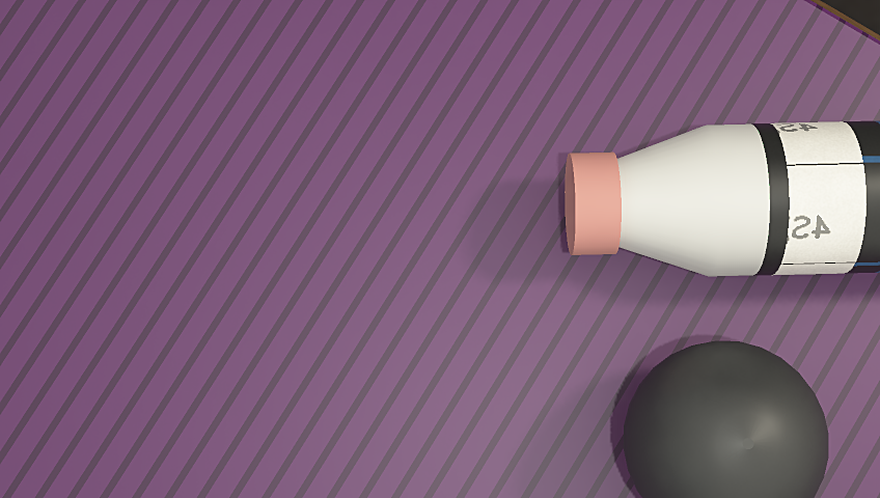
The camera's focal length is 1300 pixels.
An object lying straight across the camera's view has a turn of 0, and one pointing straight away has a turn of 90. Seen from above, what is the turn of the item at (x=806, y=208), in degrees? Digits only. 1
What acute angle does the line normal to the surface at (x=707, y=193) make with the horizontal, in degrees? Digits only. 70
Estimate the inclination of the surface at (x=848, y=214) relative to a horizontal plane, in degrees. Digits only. 20
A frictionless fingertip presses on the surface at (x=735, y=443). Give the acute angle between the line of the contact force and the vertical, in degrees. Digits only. 9
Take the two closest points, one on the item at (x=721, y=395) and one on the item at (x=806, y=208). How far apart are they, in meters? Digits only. 0.02
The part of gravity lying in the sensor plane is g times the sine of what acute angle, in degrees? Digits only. 7
